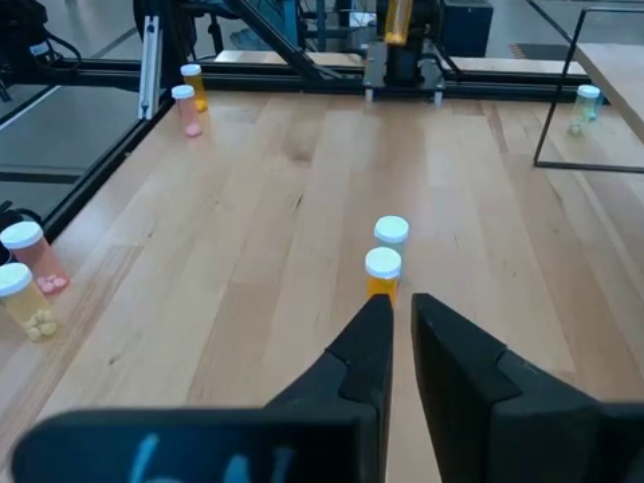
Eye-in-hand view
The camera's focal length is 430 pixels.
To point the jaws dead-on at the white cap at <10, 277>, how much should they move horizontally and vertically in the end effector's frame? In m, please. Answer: It's 0.264 m to the left and 0.075 m down.
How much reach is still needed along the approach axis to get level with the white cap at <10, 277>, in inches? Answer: Still 6.9 in.
